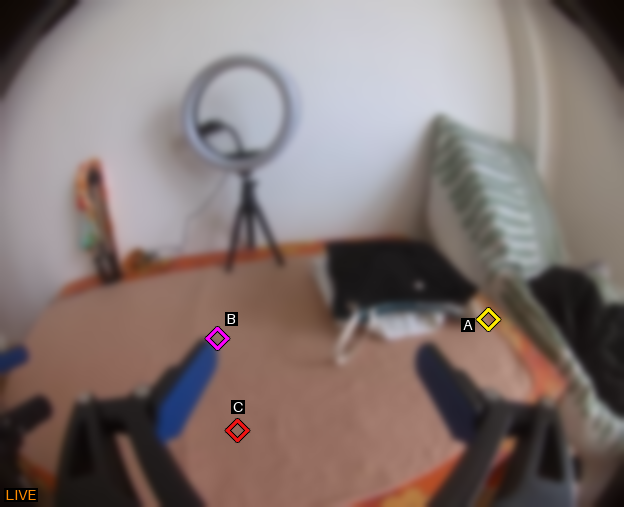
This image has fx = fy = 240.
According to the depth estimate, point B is 34.9 cm from the camera.
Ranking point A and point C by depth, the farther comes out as point A.
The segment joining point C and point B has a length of 16.2 cm.
